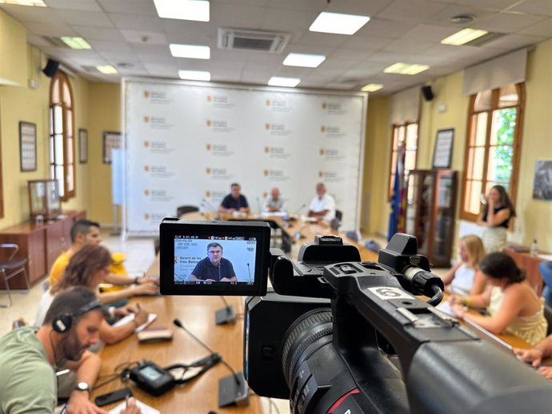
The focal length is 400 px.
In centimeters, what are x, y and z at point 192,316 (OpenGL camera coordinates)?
(-48, -63, -229)

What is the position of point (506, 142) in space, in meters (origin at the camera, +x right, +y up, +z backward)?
(3.03, 0.85, -5.30)

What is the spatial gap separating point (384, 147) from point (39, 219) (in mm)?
6871

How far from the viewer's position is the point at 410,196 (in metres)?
6.84

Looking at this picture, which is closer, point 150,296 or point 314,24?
point 150,296

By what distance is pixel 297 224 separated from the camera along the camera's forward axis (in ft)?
19.0

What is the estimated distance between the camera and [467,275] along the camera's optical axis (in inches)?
127

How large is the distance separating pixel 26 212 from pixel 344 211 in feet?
18.4

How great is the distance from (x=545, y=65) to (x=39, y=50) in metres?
6.60

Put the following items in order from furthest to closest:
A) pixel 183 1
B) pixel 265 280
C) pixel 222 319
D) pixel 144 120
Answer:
1. pixel 144 120
2. pixel 183 1
3. pixel 222 319
4. pixel 265 280

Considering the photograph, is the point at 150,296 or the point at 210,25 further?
the point at 210,25

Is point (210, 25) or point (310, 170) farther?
point (310, 170)

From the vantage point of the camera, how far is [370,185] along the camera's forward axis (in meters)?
9.19

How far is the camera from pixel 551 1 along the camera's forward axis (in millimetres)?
3490

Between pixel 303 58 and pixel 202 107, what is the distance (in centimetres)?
259

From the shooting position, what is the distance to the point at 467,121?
19.9ft

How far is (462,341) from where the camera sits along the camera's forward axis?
373mm

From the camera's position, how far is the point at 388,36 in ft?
15.0

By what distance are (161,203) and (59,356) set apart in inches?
244

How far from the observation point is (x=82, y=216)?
648 cm

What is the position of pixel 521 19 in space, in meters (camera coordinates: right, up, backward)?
(2.40, 1.84, -3.94)

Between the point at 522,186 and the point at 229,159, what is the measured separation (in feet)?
16.1

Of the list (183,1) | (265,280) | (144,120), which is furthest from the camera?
(144,120)
